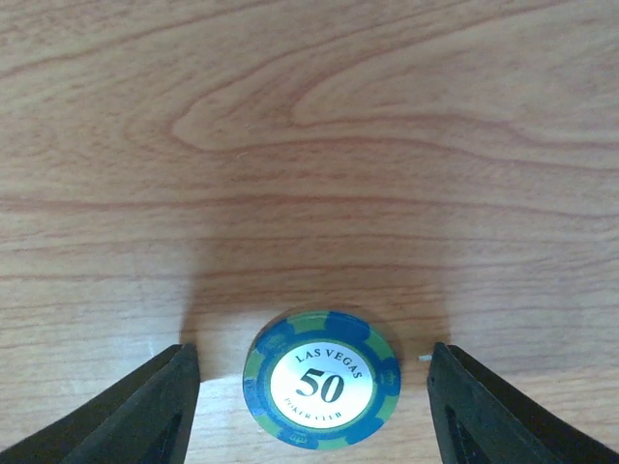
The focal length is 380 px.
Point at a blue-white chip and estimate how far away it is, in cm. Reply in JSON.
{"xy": [321, 376], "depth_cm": 9.4}
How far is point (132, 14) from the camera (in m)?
0.076
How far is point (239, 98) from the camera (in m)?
0.080
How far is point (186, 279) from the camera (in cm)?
9.1
